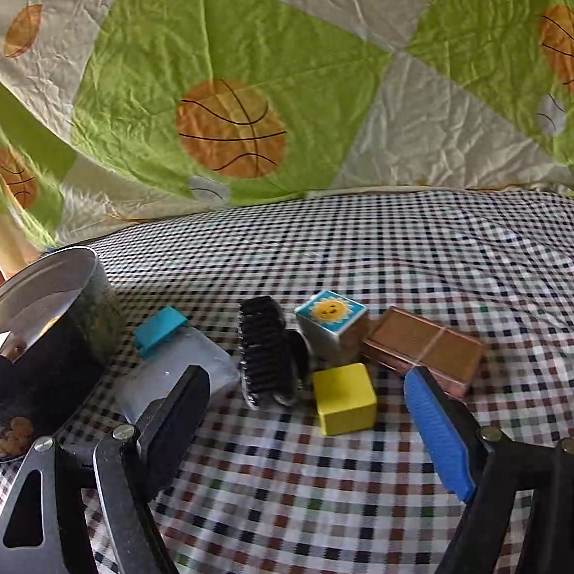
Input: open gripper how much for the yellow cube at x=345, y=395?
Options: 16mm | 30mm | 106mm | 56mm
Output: 30mm
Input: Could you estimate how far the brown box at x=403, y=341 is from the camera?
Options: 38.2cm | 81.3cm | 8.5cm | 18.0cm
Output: 18.0cm
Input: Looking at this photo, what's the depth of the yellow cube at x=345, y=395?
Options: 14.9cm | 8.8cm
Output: 14.9cm
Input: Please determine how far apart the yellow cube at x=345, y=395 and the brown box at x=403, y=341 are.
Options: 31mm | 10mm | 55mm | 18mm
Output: 55mm
